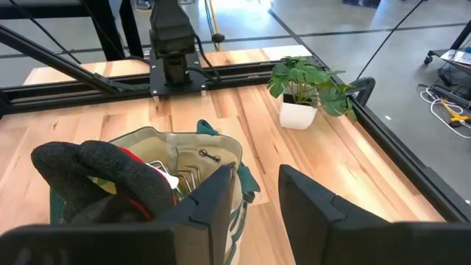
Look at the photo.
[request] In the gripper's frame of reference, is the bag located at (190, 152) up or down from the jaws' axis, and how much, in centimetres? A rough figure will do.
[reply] 7 down
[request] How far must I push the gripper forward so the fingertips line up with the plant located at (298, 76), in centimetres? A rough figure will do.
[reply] 30
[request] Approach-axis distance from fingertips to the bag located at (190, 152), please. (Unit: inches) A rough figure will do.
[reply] 7
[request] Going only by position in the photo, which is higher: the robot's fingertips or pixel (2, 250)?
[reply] the robot's fingertips
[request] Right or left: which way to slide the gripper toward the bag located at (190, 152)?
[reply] left
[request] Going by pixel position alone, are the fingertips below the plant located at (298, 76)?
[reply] yes
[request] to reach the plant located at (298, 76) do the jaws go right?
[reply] yes
